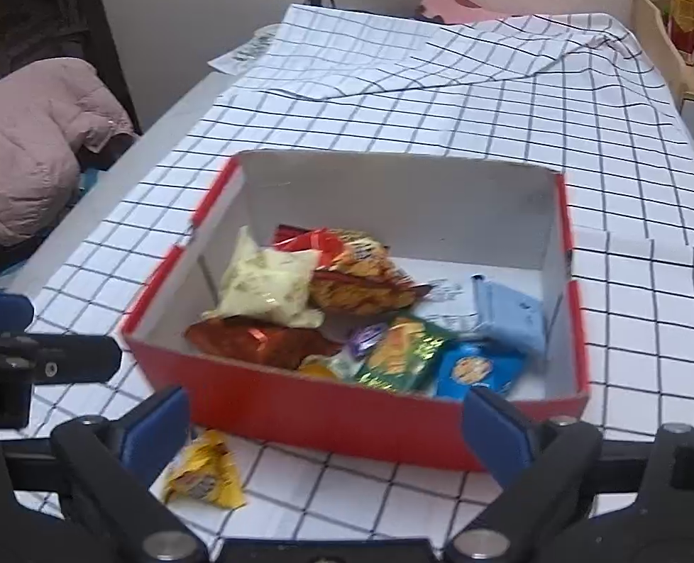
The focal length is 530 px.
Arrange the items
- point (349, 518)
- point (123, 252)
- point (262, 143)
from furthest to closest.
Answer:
point (262, 143), point (123, 252), point (349, 518)

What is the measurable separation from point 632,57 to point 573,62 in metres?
0.11

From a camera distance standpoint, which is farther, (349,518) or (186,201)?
(186,201)

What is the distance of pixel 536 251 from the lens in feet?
1.48

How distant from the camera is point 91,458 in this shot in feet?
0.24

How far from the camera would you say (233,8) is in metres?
1.10

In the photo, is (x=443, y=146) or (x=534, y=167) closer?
(x=534, y=167)

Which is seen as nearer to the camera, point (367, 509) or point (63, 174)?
point (367, 509)

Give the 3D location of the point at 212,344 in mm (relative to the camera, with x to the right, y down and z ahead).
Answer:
(-98, 47, 377)

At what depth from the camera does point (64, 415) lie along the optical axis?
394 millimetres

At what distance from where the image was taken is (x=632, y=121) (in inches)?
25.33

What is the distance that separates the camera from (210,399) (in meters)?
0.34

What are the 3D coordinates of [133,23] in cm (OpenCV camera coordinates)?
(-55.3, -67.2, 117.8)

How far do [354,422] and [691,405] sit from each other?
272mm

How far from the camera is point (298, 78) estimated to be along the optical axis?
80.9 cm

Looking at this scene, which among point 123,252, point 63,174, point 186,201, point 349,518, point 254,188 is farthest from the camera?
point 63,174

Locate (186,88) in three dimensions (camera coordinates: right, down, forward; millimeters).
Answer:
(-422, -511, 1290)

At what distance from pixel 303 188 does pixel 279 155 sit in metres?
0.04

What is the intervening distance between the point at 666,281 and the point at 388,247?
0.27m

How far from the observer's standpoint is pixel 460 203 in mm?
437

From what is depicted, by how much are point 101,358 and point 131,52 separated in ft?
4.39

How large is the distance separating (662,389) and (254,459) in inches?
12.62

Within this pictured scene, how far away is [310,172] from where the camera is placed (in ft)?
1.48
